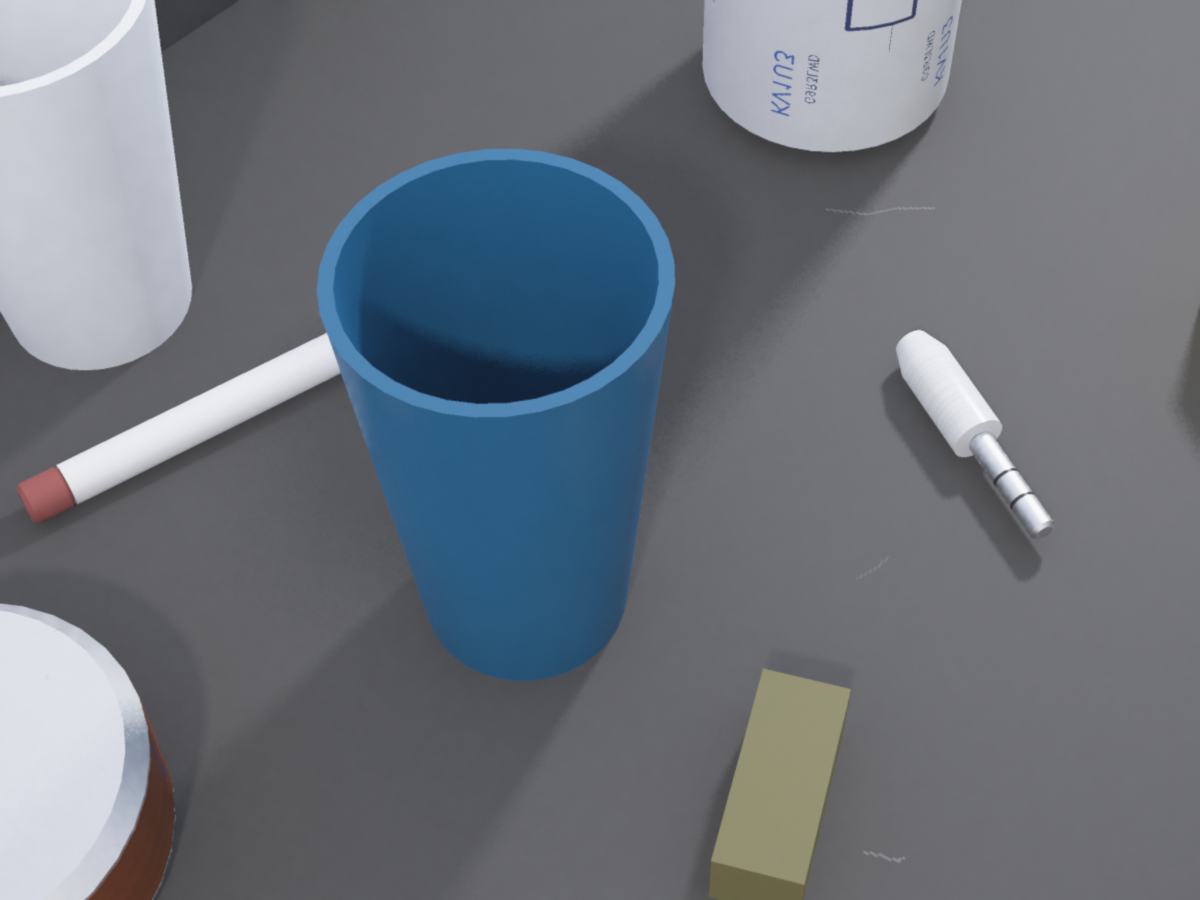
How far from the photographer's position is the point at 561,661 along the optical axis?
1.420ft

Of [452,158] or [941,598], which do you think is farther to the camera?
[941,598]

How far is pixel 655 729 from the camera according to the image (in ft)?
1.409

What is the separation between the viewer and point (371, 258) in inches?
14.98

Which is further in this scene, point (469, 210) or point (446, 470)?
point (469, 210)

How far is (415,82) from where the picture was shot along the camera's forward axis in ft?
1.821

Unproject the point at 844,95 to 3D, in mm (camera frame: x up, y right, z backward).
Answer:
(93, 64, -510)

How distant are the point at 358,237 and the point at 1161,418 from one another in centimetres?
21.5

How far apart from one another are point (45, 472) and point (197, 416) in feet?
0.125

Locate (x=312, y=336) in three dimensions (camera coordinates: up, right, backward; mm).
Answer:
(29, -74, -499)

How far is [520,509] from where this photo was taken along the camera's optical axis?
37.1cm

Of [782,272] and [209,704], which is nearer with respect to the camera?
[209,704]

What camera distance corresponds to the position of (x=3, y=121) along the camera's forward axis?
1.354 ft

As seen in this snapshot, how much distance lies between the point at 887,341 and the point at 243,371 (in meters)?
0.164

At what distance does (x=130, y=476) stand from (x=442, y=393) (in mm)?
94

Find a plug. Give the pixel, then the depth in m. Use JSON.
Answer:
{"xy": [967, 423], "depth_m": 0.463}

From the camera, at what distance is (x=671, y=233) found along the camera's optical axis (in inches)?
20.40

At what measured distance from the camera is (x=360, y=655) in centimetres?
44.2

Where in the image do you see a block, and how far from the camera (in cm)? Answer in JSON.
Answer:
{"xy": [779, 790], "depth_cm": 40.1}
